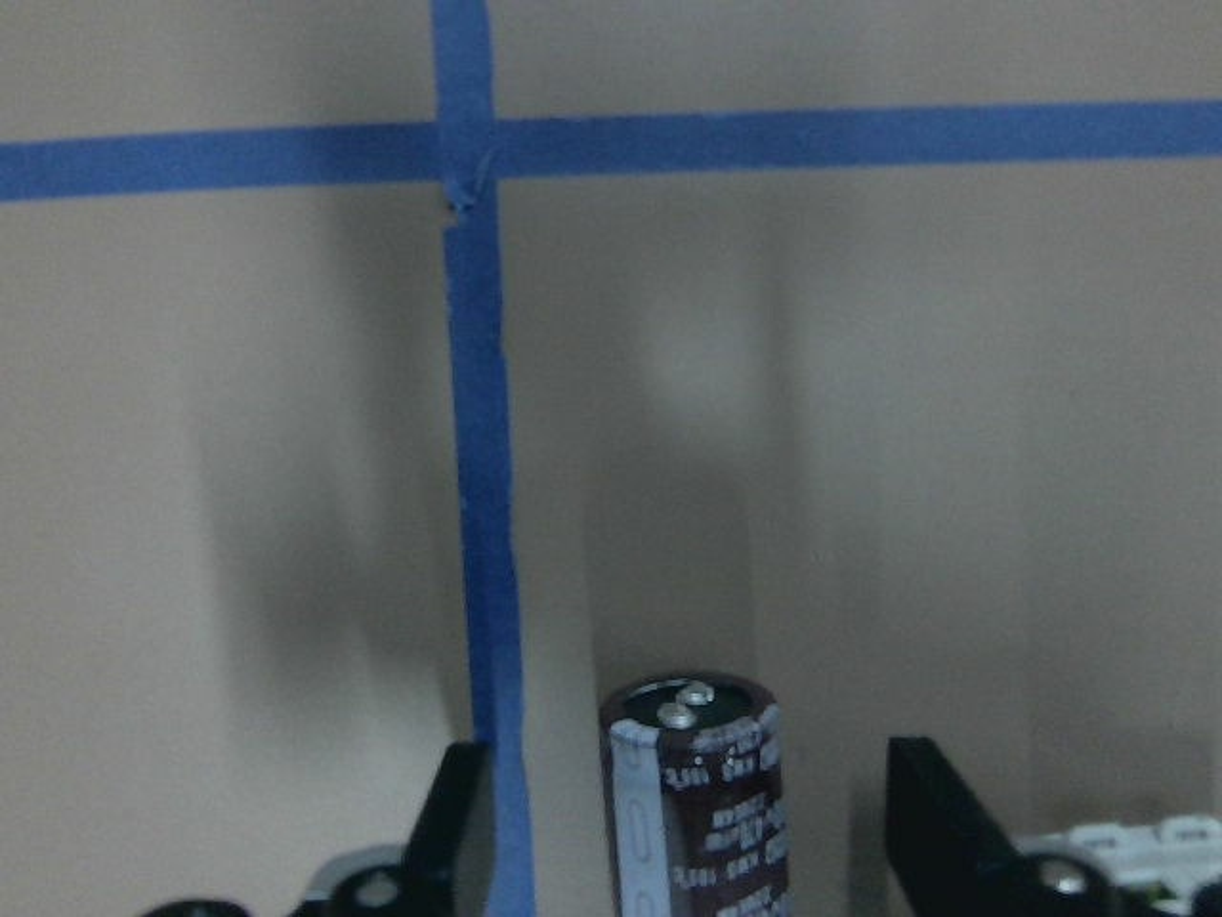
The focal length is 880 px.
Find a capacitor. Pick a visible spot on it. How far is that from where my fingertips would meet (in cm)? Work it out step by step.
Where the fingertips would meet: at (684, 779), depth ≈ 16.0 cm
Capacitor: at (690, 736), depth ≈ 13.8 cm
Ahead = object depth − fingertip depth = 13.8 − 16.0 = -2.2 cm
Right of the fingertips ≈ -0.1 cm
Down from the fingertips ≈ -1.5 cm
Distance = √(ahead² + right² + down²) = √((-2.2)² + (-0.1)² + (-1.5)²) = 2.7 cm
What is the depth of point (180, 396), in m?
0.16
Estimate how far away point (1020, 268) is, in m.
0.16
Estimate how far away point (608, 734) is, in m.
0.15
